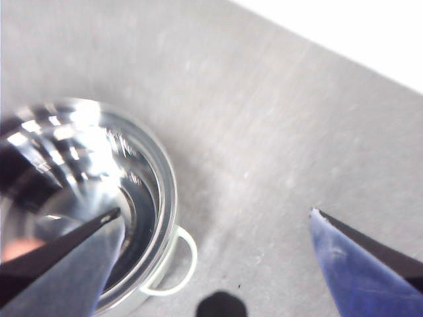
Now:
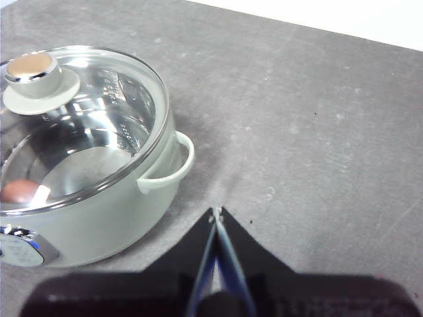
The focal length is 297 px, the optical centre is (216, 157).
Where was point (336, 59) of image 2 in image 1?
[343, 95]
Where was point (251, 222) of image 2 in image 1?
[239, 286]
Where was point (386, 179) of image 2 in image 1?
hidden
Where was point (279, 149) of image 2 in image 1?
[273, 204]
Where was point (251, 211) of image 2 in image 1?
[240, 274]
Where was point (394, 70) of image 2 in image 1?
[397, 118]
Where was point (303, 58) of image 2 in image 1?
[311, 89]
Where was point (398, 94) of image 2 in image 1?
[394, 150]
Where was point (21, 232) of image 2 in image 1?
out of view
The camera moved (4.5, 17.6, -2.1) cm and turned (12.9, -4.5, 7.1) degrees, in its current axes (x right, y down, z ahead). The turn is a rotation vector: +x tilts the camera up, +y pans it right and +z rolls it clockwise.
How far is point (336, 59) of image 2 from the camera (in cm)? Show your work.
Match in image 1: (343, 95)
Lens distortion: small
Corrected for the turn = (343, 95) rotated by (-12.9, 4.5, -7.1) degrees = (363, 145)
Parallax in y = 145 - 59 = 86 px
Pixels from centre = 145 - 157 = -12 px
Depth = (focal length * move down - pixels from centre * move ahead) / parallax = (297 * 17.6 - (-12) * (-2.1)) / 86 = (5227.2 - 25.2) / 86 = 5202 / 86 = 60.5 cm
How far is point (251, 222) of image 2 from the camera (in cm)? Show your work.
Match in image 1: (239, 286)
Lens distortion: small
Corrected for the turn = (239, 286) rotated by (-12.9, 4.5, -7.1) degrees = (290, 372)
Parallax in y = 372 - 222 = 150 px
Pixels from centre = 372 - 157 = 215 px
Depth = (focal length * move down - pixels from centre * move ahead) / parallax = (297 * 17.6 - 215 * (-2.1)) / 150 = (5227.2 - (-451.5)) / 150 = 5678.7 / 150 = 37.9 cm
